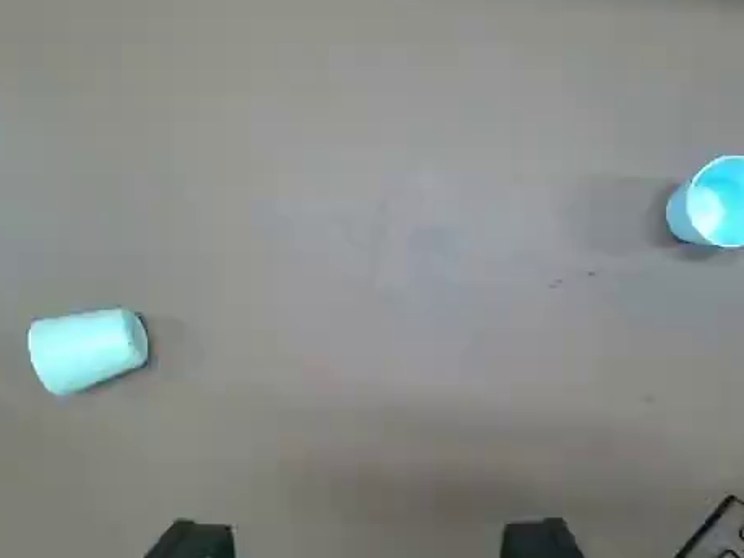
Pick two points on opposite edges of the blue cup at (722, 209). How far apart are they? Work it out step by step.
True span ≈ 7.9 cm
Endpoints: (722, 156), (722, 247)
Span in pixels = 247 - 156 = 91 px
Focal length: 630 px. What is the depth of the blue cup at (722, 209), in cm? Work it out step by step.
Distance = focal length × true span / span in pixels = 630 × 7.9 / 91 = 54.7 cm
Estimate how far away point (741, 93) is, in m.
0.598
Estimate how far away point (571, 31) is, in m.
0.597
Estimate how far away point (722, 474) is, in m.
0.624
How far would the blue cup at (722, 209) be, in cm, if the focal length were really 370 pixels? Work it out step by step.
Distance = focal length × true span / span in pixels = 370 × 7.9 / 91 = 32.1 cm
